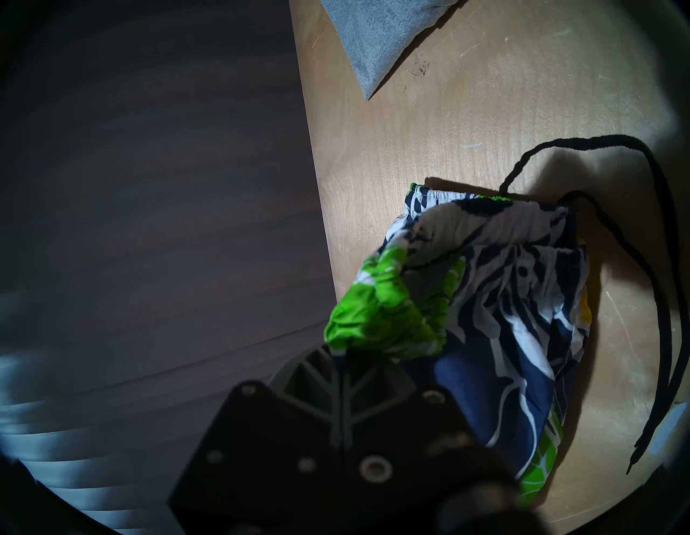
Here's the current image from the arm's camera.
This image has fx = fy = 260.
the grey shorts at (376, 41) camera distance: 18 cm
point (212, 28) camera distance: 68 cm
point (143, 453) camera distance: 94 cm
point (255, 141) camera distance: 84 cm
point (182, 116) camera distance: 73 cm
